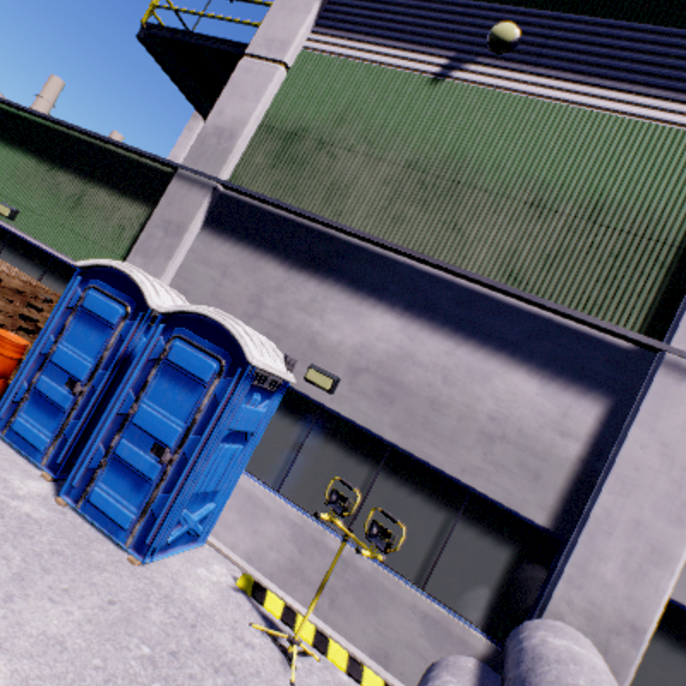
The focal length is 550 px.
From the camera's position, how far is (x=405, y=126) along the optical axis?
350 inches

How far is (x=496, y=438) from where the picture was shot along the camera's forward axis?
751cm

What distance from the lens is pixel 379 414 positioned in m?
7.95

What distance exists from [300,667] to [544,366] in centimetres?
465

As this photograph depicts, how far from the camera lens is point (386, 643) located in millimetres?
7290

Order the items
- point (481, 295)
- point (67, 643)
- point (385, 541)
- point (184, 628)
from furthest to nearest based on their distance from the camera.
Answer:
point (481, 295)
point (385, 541)
point (184, 628)
point (67, 643)

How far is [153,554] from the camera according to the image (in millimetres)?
6304

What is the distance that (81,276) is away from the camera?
7.46m

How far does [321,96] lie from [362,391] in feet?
17.3

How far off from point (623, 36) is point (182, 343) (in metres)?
7.70

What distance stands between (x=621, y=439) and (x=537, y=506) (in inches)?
49.6

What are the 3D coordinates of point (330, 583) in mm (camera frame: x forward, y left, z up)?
(7612, 216, -3194)

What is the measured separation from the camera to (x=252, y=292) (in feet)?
29.2

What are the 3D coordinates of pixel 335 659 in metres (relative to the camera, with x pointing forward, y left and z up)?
(6.73, 0.13, -3.68)

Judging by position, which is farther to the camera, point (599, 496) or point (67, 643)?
point (599, 496)

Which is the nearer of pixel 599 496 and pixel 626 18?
pixel 599 496

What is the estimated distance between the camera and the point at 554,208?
7.99m

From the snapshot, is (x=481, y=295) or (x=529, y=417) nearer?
(x=529, y=417)

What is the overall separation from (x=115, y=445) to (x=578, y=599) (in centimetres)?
561

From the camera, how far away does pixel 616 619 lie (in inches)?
260

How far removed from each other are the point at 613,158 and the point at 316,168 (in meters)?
4.32

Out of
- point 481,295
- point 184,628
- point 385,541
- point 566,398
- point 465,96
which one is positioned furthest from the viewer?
point 465,96

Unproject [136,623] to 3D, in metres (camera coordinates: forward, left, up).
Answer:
(5.13, 1.96, -2.62)
